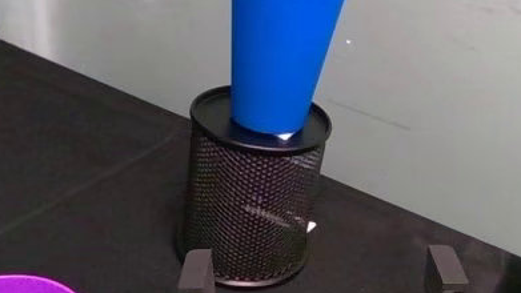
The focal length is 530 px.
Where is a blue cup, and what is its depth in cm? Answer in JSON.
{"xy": [284, 13], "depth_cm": 26.0}
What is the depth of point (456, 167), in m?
0.67
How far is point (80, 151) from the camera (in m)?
0.42
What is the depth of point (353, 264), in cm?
34.9
